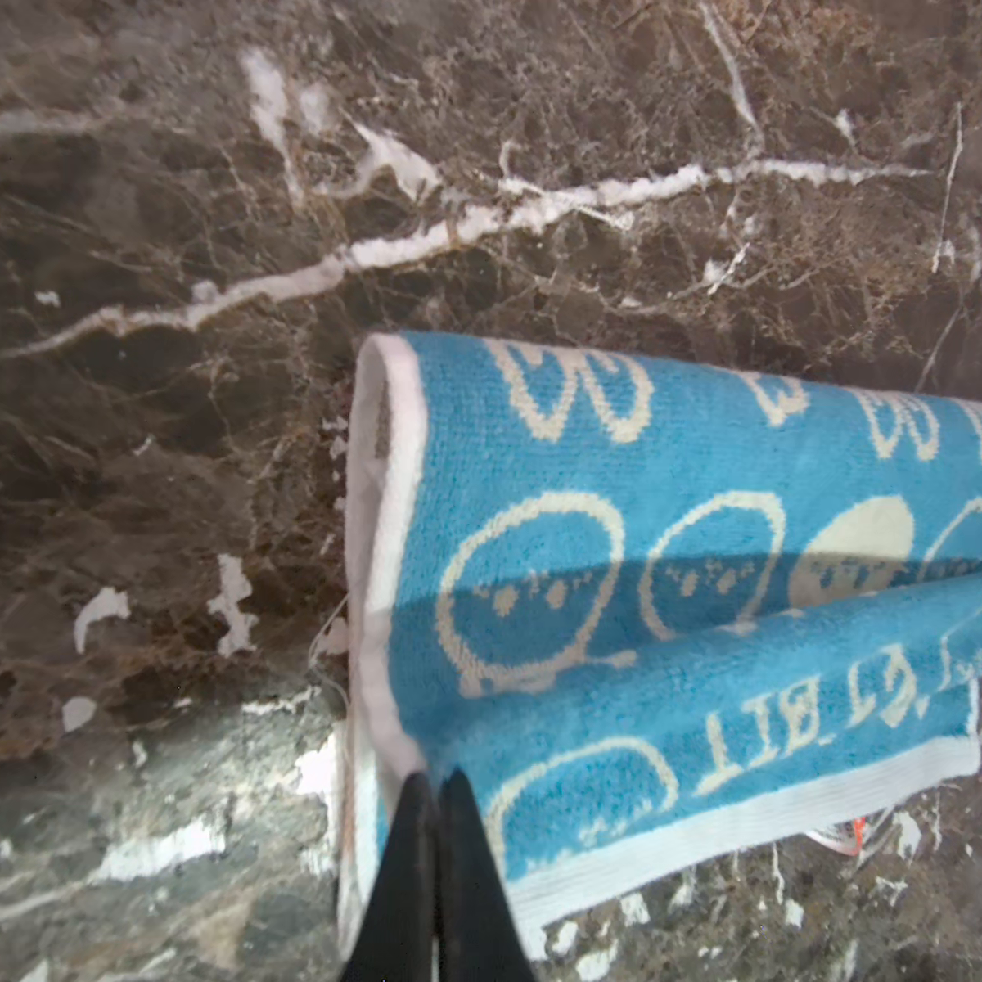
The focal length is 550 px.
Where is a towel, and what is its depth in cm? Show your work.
Position in the image: (684, 570)
Edge pixels: (698, 861), (707, 366)
Size in the image = sqrt((707 - 698)^2 + (861 - 366)^2) = 495 px
True size ≈ 14.3 cm
Distance = focal length * true size / size in the image = 550 * 14.3 / 495 = 15.9 cm
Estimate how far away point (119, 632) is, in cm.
11.0
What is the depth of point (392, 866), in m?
0.072
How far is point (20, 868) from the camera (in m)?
0.107
